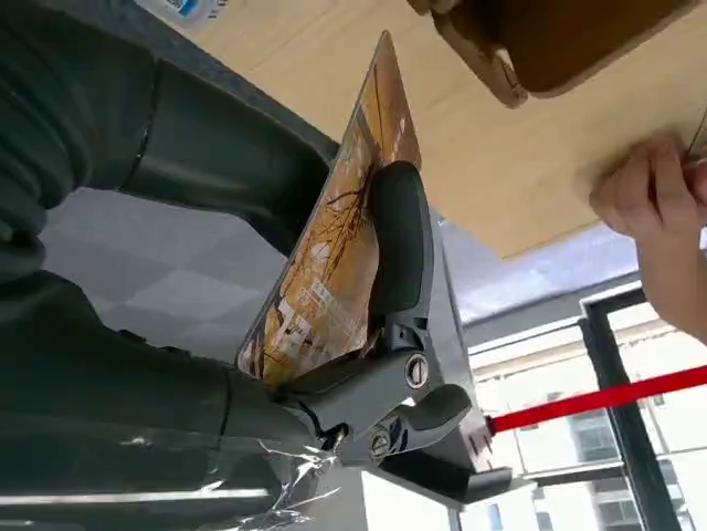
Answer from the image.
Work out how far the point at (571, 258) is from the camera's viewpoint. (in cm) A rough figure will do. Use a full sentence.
The distance between the lens and the point at (571, 258) is 237 centimetres.
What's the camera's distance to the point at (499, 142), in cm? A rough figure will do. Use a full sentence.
From the viewpoint of this photo, the point at (499, 142) is 35 centimetres away.
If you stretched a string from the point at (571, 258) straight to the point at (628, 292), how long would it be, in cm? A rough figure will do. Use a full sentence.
The 3D distance between the point at (571, 258) and the point at (628, 292) comes to 85 centimetres.
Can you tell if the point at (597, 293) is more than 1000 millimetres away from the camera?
yes
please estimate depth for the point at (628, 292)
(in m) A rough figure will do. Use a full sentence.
Seen from the camera, the point at (628, 292) lies at a depth of 2.91 metres.
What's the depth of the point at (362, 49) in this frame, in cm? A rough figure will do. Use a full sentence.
The distance from the camera to the point at (362, 49) is 26 centimetres.
